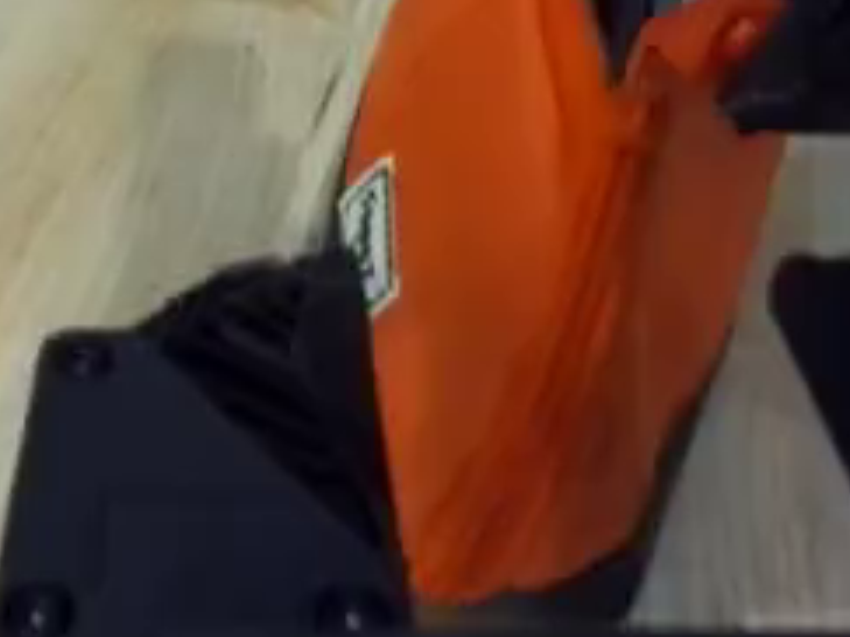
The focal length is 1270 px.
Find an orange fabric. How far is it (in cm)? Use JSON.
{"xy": [582, 187], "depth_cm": 20.9}
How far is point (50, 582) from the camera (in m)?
0.123
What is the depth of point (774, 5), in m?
0.188
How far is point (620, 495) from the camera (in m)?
0.233
